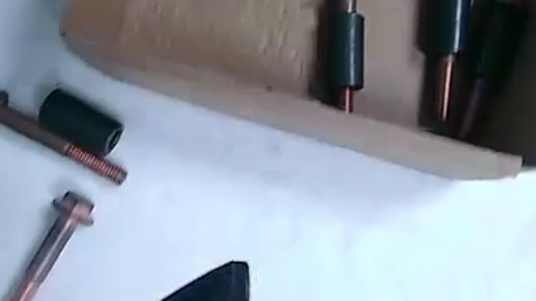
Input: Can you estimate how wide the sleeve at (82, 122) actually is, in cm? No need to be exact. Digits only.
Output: 2
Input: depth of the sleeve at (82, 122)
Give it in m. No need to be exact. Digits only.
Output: 0.28
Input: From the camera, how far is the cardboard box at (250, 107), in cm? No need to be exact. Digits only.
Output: 26
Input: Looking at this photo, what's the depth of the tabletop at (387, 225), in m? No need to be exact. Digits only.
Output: 0.30
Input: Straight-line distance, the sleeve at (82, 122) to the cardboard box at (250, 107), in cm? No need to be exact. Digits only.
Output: 8
